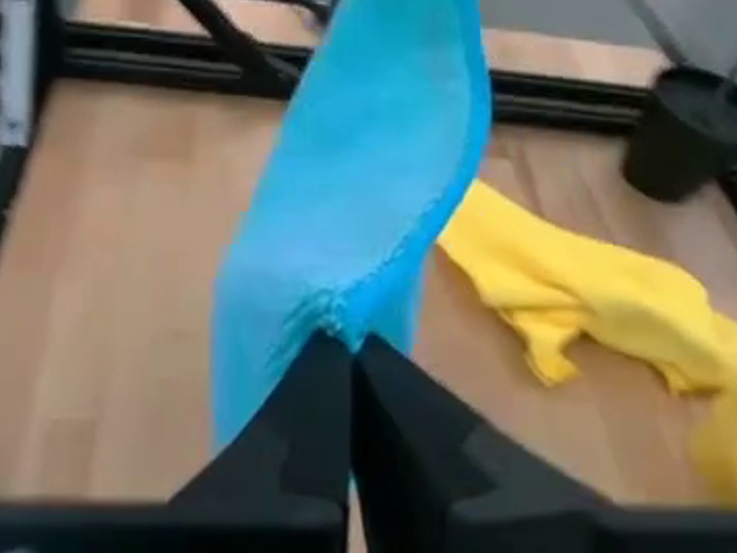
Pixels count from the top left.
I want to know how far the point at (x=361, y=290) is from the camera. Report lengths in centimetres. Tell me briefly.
The point at (x=361, y=290) sits 10.3 centimetres from the camera.
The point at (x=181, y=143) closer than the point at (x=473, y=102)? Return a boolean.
False
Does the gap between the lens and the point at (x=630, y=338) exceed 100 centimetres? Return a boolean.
False
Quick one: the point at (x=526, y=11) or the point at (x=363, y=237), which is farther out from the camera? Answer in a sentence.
Checking the point at (x=363, y=237) against the point at (x=526, y=11), the farther from the camera turns out to be the point at (x=526, y=11).
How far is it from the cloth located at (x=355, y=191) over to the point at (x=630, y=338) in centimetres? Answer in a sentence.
In the real scene, the cloth located at (x=355, y=191) and the point at (x=630, y=338) are separated by 49.7 centimetres, point to point.
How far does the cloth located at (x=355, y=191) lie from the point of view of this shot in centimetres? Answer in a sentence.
Seen from the camera, the cloth located at (x=355, y=191) lies at a depth of 12.8 centimetres.
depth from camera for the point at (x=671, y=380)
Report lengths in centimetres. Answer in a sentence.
The distance from the camera to the point at (x=671, y=380) is 57.7 centimetres.
